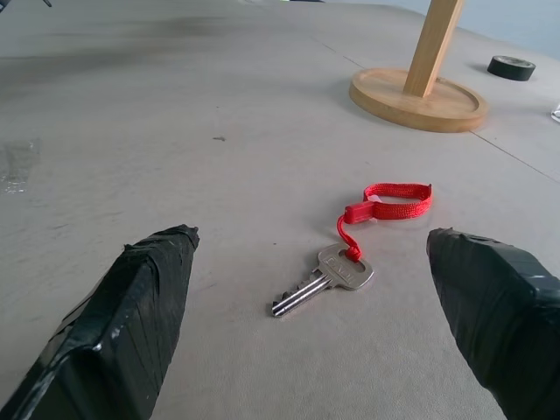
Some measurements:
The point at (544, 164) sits 267 mm from the camera.
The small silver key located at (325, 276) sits 157 mm from the camera.
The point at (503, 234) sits 194 mm from the camera.
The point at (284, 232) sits 182 mm from the camera.
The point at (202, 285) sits 152 mm from the camera.
